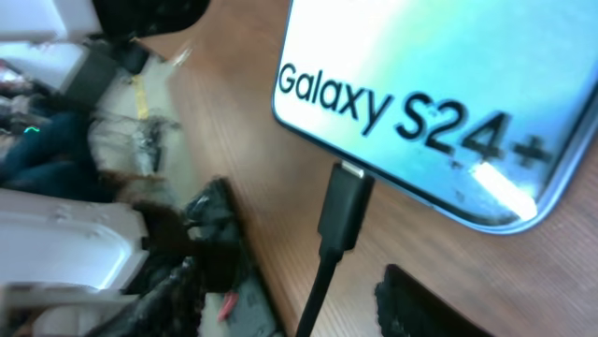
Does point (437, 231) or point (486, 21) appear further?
point (437, 231)

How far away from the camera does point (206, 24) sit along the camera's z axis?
0.712 meters

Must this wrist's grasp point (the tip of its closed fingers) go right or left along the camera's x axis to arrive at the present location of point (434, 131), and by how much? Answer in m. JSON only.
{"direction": "right", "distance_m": 0.024}

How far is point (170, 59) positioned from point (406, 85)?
79.7 cm

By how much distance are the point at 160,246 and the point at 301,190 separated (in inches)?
7.04

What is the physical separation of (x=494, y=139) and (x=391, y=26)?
0.030 m

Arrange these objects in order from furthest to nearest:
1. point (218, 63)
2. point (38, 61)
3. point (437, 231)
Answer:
1. point (38, 61)
2. point (218, 63)
3. point (437, 231)

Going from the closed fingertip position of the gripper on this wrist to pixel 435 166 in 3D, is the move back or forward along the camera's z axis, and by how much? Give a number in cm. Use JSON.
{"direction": "back", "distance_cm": 4.3}

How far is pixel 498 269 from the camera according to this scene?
0.245 m

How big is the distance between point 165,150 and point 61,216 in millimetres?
2493

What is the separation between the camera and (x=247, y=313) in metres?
0.353

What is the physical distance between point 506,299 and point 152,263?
302 mm

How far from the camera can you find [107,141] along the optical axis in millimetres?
3071

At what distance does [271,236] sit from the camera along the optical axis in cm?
40.0

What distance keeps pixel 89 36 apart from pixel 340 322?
0.315 metres

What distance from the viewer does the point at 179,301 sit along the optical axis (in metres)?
0.072

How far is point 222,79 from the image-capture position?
1.947 ft

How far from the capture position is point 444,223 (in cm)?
28.0

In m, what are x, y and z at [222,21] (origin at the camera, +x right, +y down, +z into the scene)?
(-0.163, -0.324, 0.669)

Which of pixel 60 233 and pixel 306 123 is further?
pixel 60 233

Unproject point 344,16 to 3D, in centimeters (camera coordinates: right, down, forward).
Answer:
(1.1, -3.4, 6.9)

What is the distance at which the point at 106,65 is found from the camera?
3.486 meters

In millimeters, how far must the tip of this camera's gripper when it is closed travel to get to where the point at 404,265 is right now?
229

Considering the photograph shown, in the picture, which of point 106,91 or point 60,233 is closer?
point 60,233

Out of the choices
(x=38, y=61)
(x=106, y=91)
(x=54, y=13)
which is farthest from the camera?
(x=106, y=91)

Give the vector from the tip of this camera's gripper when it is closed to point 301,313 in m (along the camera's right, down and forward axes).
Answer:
(0.006, 0.129, 0.245)

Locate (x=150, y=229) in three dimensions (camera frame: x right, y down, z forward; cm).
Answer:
(-13.5, 5.8, 27.9)
